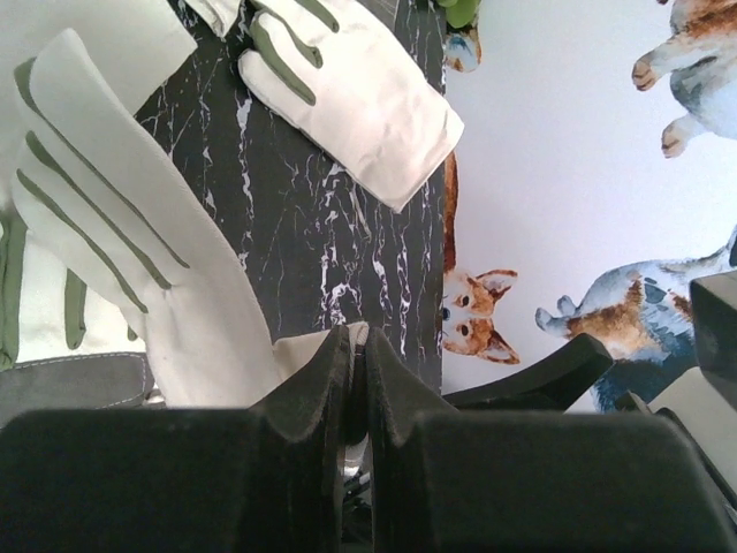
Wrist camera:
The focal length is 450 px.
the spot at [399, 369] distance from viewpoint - 4 in.
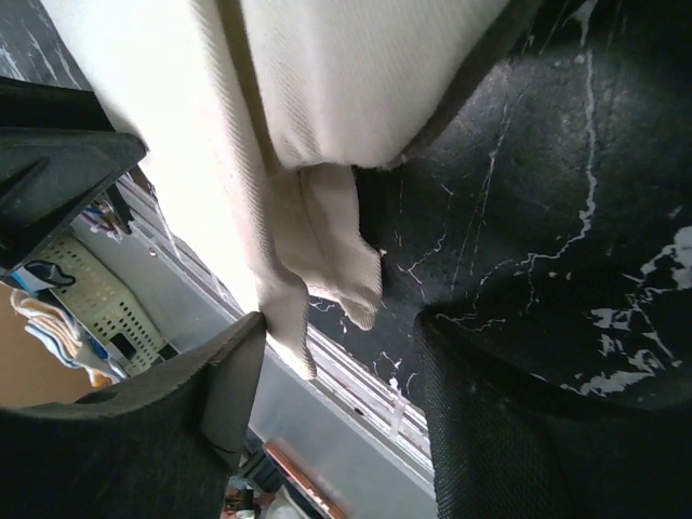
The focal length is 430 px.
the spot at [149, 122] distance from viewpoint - 6 in.
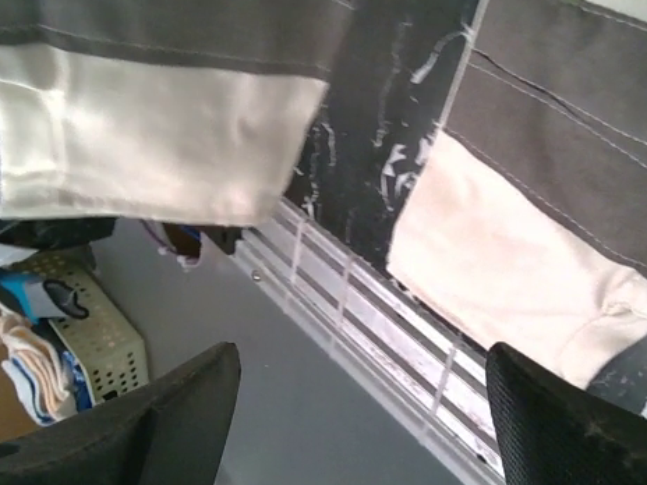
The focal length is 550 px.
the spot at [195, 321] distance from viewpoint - 23 in.
